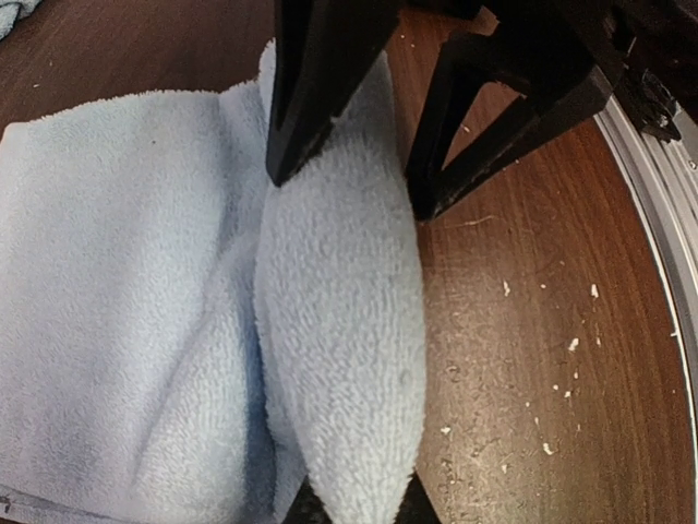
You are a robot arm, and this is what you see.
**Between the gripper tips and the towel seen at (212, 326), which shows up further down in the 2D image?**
The gripper tips.

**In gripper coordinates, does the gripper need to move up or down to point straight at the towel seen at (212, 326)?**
Up.

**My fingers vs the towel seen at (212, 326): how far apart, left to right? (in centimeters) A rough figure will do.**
Left: 4 cm.

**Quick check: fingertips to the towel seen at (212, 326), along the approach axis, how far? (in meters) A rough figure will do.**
~0.02 m.

